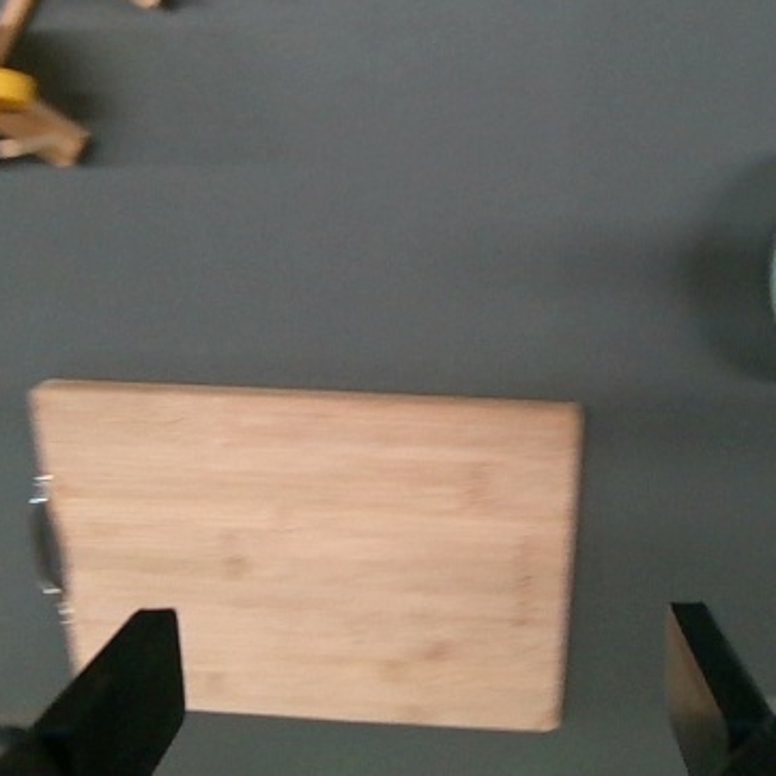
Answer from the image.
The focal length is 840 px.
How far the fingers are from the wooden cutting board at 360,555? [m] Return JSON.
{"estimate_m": 0.377}
